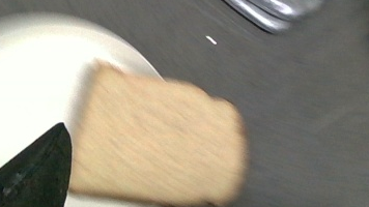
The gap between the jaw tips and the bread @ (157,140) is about 23.1 centimetres.
